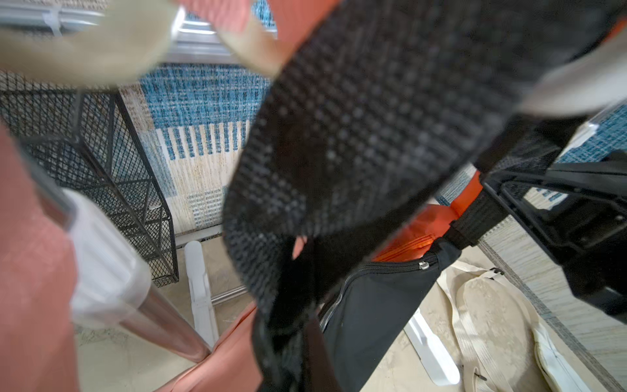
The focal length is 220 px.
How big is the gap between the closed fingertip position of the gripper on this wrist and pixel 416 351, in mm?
483

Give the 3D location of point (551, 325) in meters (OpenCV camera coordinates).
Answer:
(0.664, 0.337, 0.586)

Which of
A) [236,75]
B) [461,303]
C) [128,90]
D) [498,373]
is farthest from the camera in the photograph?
[461,303]

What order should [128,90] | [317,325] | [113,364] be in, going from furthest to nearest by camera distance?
[113,364] > [128,90] > [317,325]

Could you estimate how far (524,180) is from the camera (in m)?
0.159

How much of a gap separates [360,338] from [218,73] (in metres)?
0.356

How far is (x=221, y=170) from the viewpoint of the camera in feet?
1.332

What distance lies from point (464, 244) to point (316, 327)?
0.222m

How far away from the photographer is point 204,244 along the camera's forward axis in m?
0.477

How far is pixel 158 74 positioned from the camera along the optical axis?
25.3cm

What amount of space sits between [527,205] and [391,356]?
387mm

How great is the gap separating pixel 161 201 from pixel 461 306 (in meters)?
0.670

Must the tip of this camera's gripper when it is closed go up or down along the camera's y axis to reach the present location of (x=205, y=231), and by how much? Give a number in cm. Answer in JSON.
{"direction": "down", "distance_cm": 3.5}

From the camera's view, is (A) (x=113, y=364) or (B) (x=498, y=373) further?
(B) (x=498, y=373)

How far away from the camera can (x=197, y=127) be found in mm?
325

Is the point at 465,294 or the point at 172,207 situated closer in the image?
the point at 172,207

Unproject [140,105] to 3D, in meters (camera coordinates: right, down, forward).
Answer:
(-0.198, -0.098, 0.268)

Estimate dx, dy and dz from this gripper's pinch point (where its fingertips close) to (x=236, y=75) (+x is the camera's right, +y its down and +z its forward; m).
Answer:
(-0.091, -0.197, 0.203)

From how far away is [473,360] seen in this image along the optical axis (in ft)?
1.457

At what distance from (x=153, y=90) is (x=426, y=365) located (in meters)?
0.616

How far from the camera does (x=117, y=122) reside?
0.262 m

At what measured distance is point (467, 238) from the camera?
21.8 centimetres

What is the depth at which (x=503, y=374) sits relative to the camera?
44.6 centimetres

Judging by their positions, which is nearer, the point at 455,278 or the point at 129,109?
the point at 129,109

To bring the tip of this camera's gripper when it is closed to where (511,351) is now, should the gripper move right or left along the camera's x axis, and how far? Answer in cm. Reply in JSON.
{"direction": "right", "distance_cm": 45.5}

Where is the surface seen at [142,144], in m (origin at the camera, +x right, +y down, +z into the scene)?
(-0.221, -0.059, 0.302)

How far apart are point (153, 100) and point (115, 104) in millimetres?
39
